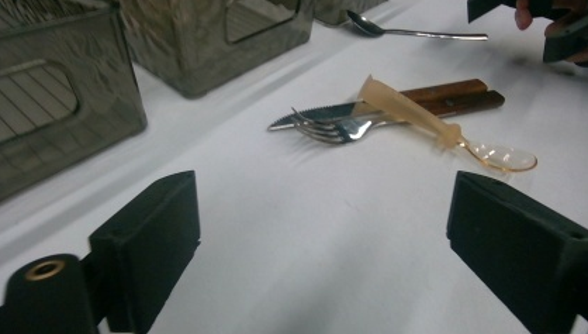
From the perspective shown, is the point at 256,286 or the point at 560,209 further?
the point at 560,209

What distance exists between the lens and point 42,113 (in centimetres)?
19.3

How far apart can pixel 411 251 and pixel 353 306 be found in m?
0.046

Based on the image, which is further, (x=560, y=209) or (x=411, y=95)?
(x=411, y=95)

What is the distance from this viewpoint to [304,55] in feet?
0.939

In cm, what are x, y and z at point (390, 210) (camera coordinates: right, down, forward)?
(5.7, 2.6, 18.0)

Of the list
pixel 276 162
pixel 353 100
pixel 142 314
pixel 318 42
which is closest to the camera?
pixel 142 314

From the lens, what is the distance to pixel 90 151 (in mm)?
174

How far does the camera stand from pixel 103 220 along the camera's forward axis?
6.10 inches

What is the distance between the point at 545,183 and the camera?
21.1 centimetres

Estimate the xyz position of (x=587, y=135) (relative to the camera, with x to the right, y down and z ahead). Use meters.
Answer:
(0.247, -0.026, 0.254)

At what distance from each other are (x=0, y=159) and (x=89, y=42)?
67 millimetres

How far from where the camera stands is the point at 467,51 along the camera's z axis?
335 millimetres

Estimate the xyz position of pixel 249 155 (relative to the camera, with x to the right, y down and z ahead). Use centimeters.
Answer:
(-2.8, -0.7, 19.6)

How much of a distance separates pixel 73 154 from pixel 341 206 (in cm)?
15.1

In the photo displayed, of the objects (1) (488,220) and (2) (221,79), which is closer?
(1) (488,220)

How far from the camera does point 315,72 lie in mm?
269

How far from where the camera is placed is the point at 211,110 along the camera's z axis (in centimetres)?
22.0

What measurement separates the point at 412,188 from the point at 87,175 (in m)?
0.193

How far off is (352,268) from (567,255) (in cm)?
10.4

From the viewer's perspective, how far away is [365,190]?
0.188m

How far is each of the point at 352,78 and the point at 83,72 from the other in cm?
20.0

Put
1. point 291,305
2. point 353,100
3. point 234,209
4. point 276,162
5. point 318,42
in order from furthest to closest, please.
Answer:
point 318,42 > point 353,100 > point 276,162 > point 234,209 > point 291,305
